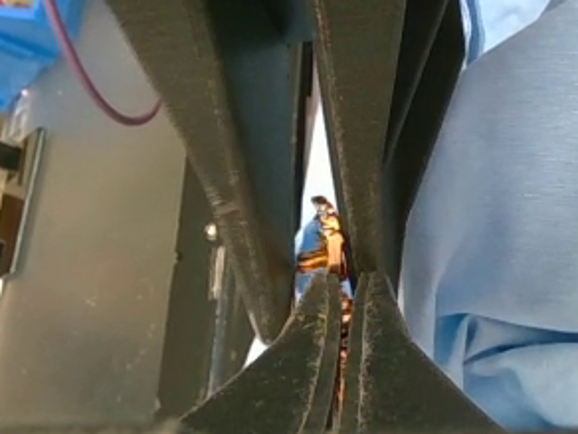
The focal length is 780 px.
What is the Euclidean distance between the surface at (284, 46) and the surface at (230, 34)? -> Roughly 0.030 m in a straight line.
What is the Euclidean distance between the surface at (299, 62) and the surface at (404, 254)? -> Roughly 0.051 m in a straight line.
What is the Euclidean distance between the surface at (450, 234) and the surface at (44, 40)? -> Roughly 0.781 m in a straight line.
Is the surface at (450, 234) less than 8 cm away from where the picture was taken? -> Nope.
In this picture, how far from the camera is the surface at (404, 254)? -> Roughly 0.181 m.
